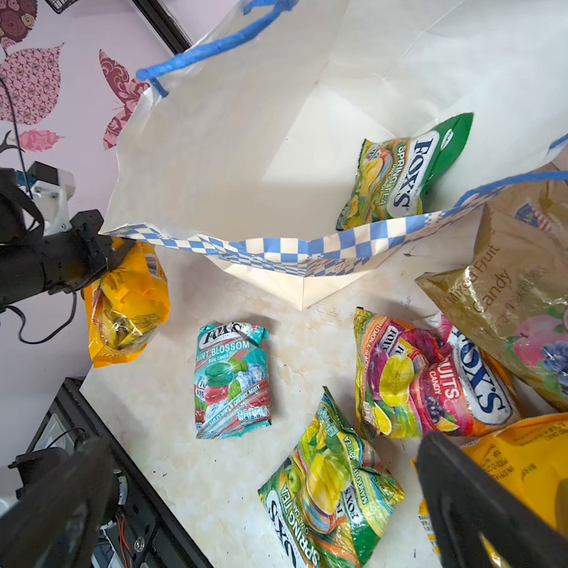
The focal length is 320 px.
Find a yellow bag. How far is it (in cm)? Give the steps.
Position in the image: (126, 300)
Opposite edges: (87, 308), (168, 298)
Span in pixels = √((168 - 87)² + (308 - 298)²) = 82 px
True span ≈ 10.3 cm
Depth = focal length · true span / span in pixels = 320 · 10.3 / 82 = 40.2 cm
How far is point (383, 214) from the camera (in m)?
0.373
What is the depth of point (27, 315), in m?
0.633
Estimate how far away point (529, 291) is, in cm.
24.3
